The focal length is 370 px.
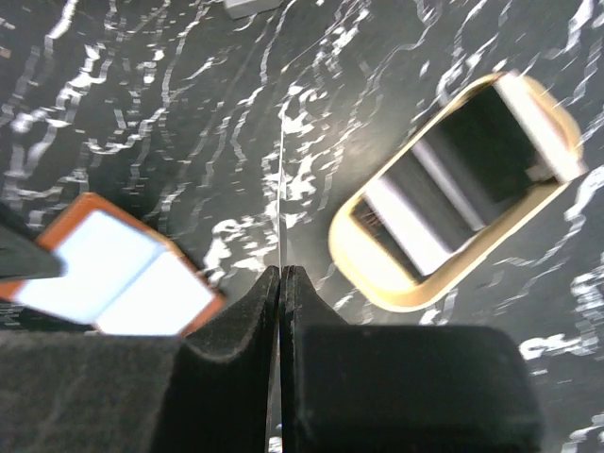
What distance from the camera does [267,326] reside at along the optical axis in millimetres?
101

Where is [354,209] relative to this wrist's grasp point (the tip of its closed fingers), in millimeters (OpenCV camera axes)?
(51, -34, 159)

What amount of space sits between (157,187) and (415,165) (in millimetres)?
227

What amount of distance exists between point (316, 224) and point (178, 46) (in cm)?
19.6

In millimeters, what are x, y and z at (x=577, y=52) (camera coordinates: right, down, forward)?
(217, -141, 291)

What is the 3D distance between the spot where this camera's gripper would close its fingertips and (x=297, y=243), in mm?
183

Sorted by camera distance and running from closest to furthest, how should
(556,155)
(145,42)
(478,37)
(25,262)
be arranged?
1. (556,155)
2. (25,262)
3. (478,37)
4. (145,42)

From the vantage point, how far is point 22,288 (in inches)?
11.12

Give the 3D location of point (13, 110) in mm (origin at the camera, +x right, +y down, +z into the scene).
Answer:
(-271, -112, 344)

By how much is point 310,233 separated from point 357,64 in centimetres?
14.8

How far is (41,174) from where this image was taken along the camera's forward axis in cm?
34.9

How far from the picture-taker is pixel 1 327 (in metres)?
0.375

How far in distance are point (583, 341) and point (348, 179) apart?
24.7 centimetres

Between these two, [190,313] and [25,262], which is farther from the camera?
[190,313]

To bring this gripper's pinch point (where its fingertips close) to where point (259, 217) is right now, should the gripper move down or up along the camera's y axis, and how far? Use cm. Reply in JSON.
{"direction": "up", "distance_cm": 2.8}

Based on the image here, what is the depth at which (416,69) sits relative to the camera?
304 millimetres

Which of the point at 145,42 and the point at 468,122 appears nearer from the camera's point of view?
the point at 468,122

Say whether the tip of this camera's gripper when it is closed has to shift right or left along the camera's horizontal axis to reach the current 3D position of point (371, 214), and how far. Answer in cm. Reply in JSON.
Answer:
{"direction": "right", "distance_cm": 6.4}

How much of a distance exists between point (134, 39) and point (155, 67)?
1.21 inches

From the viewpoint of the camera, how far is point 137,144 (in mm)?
336

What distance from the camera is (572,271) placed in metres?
0.311

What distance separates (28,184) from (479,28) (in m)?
0.426

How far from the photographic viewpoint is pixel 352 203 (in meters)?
0.306

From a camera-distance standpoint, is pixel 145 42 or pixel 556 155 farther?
pixel 145 42

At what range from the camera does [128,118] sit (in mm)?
334

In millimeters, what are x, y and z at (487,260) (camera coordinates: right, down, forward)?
(159, 26, 317)

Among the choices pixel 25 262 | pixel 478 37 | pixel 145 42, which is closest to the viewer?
pixel 25 262
